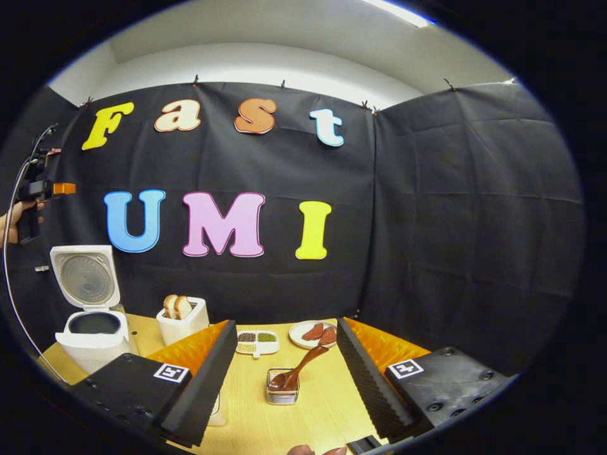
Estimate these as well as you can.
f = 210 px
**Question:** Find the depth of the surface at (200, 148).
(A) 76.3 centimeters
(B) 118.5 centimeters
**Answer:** A

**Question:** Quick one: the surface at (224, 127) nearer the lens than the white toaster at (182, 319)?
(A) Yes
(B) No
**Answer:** B

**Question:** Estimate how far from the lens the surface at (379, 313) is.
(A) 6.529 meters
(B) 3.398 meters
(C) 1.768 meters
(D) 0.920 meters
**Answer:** D

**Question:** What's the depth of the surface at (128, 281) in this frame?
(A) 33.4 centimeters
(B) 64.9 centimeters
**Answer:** B

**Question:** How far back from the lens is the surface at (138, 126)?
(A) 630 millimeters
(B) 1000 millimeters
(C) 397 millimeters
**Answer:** A

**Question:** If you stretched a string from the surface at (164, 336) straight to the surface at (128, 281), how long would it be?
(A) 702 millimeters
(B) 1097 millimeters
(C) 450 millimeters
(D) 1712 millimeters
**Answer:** C

